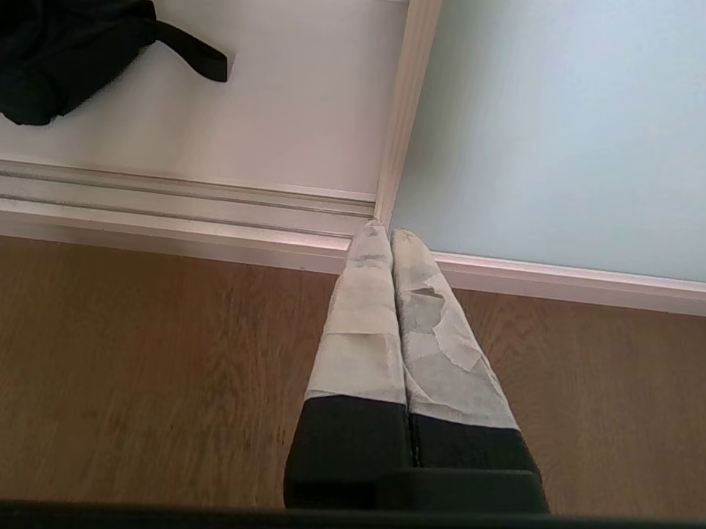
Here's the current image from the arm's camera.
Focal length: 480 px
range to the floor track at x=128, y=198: 71.9 centimeters
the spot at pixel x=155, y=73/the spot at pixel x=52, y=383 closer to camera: the spot at pixel x=52, y=383
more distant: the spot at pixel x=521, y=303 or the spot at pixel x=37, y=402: the spot at pixel x=521, y=303
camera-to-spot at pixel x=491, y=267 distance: 72.2 centimeters
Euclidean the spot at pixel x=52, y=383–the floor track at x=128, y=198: 29.3 centimeters
